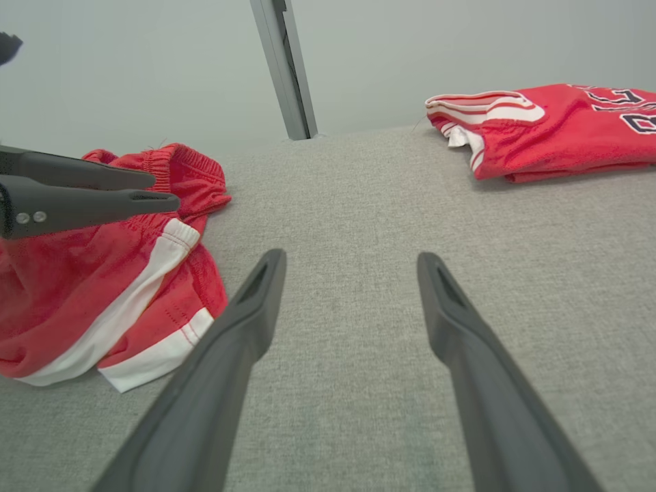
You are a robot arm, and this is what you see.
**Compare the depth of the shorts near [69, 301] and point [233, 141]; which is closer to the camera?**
I'd say the shorts near [69, 301].

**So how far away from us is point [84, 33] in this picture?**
59.7 centimetres or so.

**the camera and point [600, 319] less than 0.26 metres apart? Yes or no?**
Yes.

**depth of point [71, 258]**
It's about 20.2 centimetres away.

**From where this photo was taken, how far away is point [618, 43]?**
52.0 centimetres, roughly.

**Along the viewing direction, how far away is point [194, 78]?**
63.7 centimetres.

